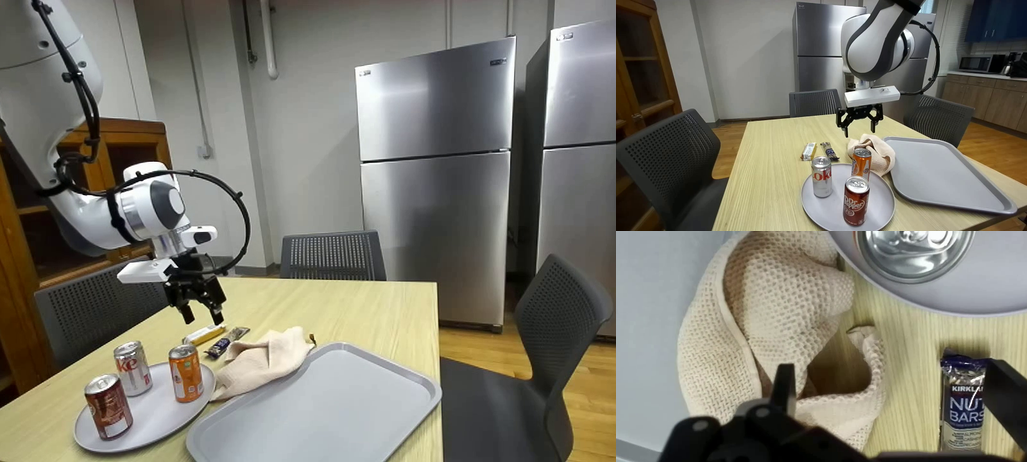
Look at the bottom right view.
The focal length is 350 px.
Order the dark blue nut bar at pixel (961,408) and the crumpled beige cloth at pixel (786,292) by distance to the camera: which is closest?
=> crumpled beige cloth
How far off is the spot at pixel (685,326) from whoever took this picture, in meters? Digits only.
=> 0.274
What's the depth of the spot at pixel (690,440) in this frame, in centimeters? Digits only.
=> 9.9
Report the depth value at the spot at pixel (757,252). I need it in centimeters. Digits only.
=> 25.5
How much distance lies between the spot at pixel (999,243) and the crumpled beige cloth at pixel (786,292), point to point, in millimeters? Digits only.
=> 159
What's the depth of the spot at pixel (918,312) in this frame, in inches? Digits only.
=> 11.4
